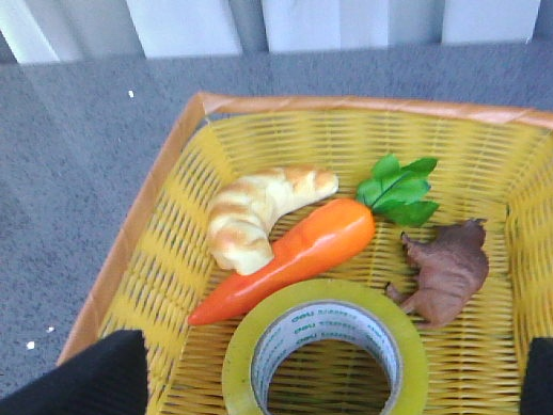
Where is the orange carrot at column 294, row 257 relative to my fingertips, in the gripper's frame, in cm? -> left: 3.4, down: 6.0, forward: 22.6
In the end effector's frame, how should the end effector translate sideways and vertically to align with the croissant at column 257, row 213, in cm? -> left: 5.9, down: 3.4
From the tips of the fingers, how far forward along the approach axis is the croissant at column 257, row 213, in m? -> 0.238
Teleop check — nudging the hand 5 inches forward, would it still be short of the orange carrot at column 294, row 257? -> Yes.
